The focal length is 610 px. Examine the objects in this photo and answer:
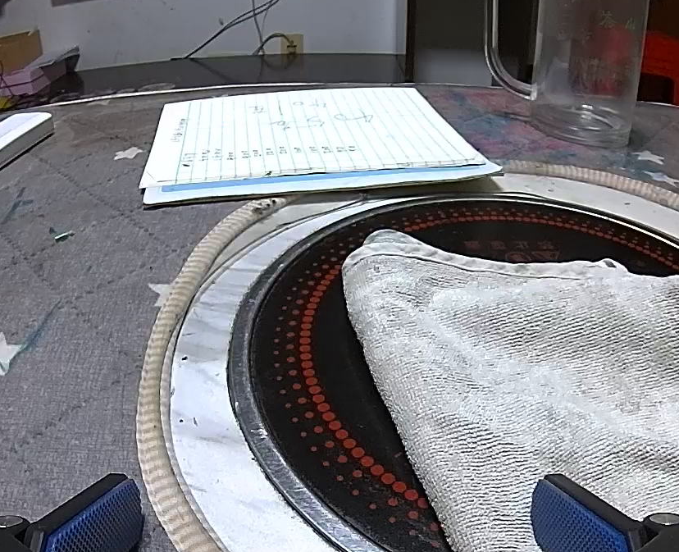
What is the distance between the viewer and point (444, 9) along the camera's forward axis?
1.952 meters

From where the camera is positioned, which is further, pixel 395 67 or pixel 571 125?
pixel 395 67

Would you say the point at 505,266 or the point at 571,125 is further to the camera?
the point at 571,125

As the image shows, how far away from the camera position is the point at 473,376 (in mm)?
175

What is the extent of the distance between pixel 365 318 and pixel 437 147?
182mm

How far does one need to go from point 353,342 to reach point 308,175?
0.415 ft

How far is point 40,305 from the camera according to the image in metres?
0.219

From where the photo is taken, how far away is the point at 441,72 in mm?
2124

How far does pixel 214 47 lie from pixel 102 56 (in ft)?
1.488

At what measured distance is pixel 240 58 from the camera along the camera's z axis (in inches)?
85.89

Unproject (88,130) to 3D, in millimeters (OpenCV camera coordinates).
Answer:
(-175, -105, 400)

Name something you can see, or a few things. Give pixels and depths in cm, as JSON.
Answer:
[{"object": "round cooktop", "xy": [307, 374], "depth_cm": 19.3}, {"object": "grey cloth", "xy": [577, 365], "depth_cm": 18.0}]

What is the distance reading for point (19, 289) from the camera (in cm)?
23.0

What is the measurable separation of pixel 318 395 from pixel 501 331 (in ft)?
0.201

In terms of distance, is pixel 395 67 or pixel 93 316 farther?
pixel 395 67

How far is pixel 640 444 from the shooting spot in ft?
0.481

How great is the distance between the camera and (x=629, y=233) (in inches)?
10.85

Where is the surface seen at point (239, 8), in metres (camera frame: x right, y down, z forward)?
(-0.366, -1.001, 2.115)
